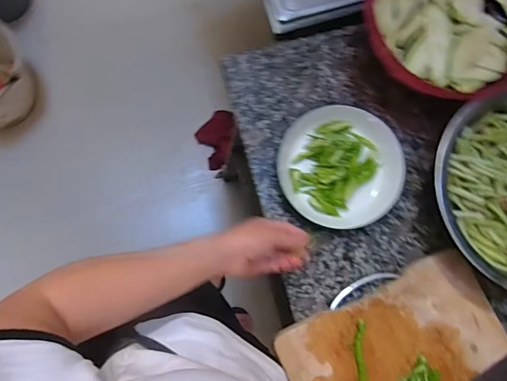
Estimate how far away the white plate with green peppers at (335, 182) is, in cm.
57.5
